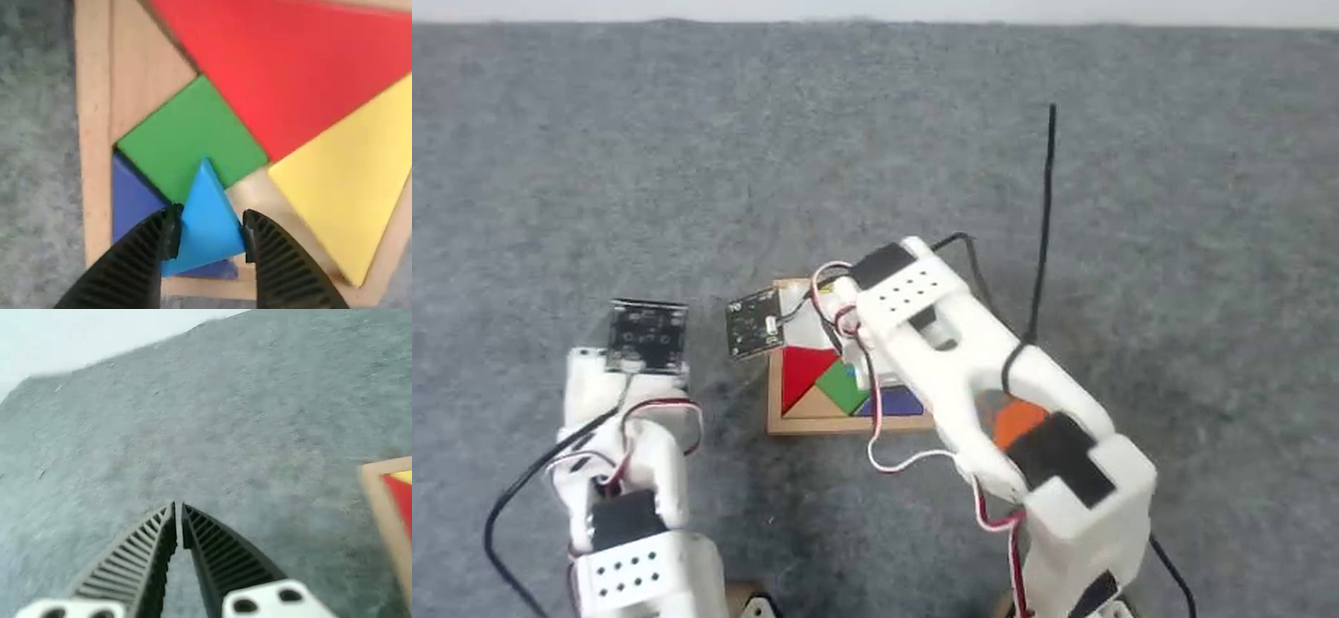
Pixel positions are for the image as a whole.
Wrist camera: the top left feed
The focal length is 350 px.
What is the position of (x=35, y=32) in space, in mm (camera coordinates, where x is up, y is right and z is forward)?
(38, -53, 112)

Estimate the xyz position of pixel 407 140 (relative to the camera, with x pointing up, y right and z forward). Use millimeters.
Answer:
(5, 75, 129)

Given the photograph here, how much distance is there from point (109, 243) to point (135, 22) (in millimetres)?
81

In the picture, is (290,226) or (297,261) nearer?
(297,261)

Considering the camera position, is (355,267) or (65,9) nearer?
(65,9)

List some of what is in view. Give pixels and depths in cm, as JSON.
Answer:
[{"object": "light blue triangle", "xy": [204, 217], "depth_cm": 11.8}, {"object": "wooden tray", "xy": [95, 131], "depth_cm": 11.8}, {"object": "red triangle", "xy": [298, 64], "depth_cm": 11.6}]

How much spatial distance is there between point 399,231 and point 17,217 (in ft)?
0.51

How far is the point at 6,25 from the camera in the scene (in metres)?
0.11

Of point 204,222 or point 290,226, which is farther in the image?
point 290,226

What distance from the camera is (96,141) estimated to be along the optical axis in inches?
4.70

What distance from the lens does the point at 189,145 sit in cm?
12.3

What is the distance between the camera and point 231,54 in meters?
0.11

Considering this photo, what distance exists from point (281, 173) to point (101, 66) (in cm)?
7.2

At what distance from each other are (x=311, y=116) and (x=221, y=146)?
3.3 cm

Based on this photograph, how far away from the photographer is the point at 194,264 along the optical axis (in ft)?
0.40

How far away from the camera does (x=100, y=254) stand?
0.450ft

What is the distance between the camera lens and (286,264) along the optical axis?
96 mm

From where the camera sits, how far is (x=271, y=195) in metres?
0.14
